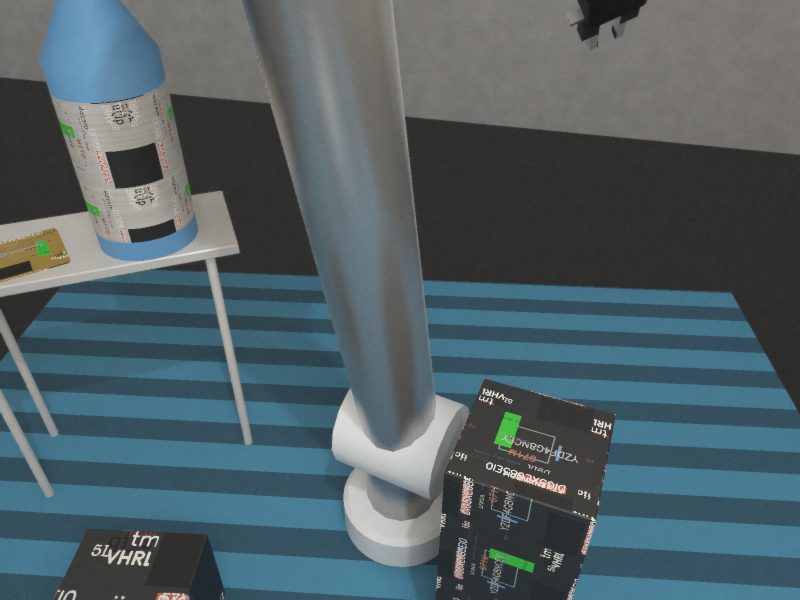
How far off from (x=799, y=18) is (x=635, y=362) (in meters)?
2.897

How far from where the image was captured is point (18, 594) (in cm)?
48.4

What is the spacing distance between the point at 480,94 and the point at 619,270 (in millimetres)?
1420

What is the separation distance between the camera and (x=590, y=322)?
73.8cm

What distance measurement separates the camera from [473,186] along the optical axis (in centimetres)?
288.6

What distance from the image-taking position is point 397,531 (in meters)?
0.487

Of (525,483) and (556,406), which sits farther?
(556,406)

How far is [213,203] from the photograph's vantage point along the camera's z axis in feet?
1.694

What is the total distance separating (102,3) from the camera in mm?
373

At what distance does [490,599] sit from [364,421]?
0.131 meters

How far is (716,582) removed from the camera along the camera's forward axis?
19.38 inches

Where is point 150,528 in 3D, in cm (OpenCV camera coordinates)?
(-20.2, 18.5, 52.8)

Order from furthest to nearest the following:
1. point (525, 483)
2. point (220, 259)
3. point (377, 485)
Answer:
point (220, 259) > point (377, 485) > point (525, 483)

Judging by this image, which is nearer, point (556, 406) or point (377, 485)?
point (556, 406)

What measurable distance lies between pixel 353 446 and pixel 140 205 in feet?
0.706

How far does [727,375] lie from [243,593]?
50.8 cm

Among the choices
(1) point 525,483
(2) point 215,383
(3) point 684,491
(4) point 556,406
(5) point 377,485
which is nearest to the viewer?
(1) point 525,483

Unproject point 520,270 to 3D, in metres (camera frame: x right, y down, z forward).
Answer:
(0.437, -0.107, 2.370)

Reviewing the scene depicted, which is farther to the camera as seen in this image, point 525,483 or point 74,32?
point 74,32

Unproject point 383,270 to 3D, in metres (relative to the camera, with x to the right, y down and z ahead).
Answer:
(-0.008, -0.014, 0.310)

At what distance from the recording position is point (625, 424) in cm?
61.7

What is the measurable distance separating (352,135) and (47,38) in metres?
0.242

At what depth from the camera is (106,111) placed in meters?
0.388
